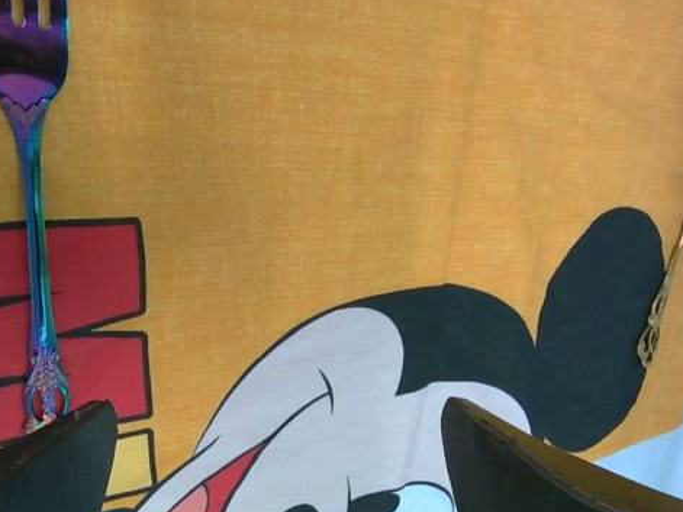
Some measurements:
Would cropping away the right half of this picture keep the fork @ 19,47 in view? yes
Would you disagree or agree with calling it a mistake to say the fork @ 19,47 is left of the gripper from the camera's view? disagree
